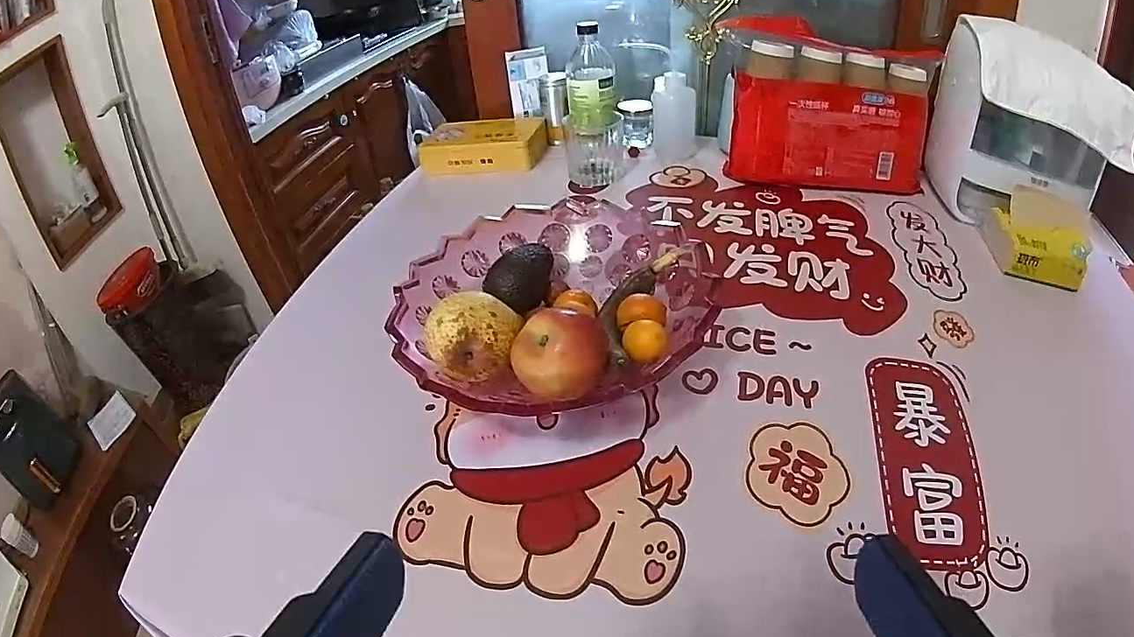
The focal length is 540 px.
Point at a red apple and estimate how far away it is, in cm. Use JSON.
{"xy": [560, 347], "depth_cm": 36.9}
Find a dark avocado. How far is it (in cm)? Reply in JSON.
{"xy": [521, 272], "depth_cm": 46.3}
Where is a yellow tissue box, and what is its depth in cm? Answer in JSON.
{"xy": [468, 145], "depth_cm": 71.2}
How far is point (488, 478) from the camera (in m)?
0.393
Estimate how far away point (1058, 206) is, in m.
0.514
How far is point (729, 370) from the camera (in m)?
0.460
